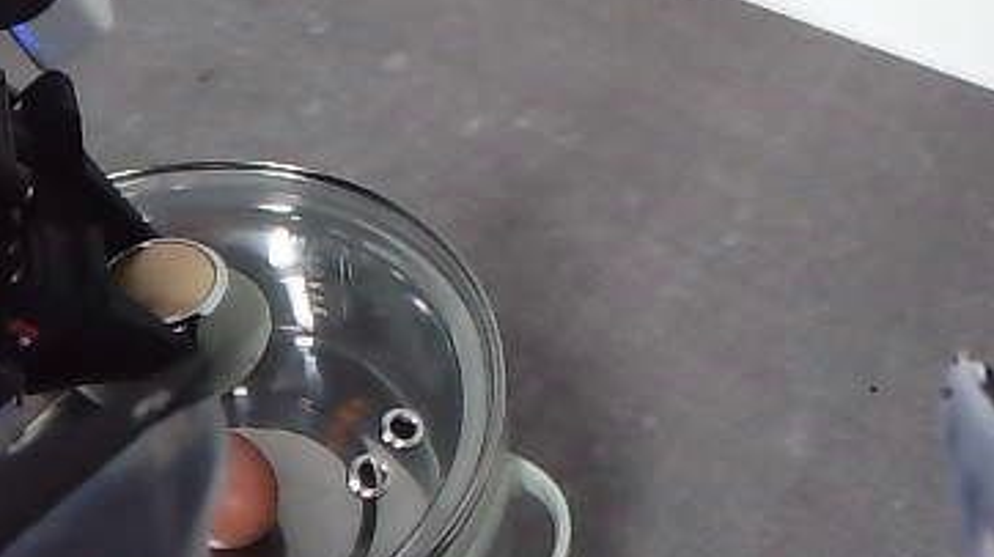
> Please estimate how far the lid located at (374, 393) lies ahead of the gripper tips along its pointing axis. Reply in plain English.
Along the gripper's pointing direction, the lid located at (374, 393) lies ahead of the fingertips by 36.4 cm.
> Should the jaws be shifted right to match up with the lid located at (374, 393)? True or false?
false
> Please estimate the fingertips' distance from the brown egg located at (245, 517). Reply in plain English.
Distance from the claw tips to the brown egg located at (245, 517) is estimated at 40.8 cm.
